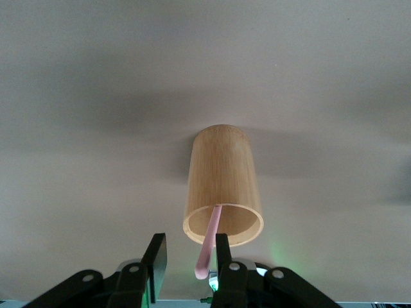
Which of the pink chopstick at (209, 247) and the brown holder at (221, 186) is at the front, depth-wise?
pink chopstick
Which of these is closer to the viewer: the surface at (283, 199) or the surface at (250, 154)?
surface at (250, 154)
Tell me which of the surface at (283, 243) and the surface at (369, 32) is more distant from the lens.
surface at (283, 243)
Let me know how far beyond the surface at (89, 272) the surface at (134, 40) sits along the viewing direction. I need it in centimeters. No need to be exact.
14
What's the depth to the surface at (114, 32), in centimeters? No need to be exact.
25
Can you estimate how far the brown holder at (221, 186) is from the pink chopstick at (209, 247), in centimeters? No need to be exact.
9
